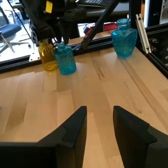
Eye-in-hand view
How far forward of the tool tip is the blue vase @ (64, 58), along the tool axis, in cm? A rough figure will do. approx. 40 cm
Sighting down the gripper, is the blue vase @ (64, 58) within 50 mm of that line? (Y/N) N
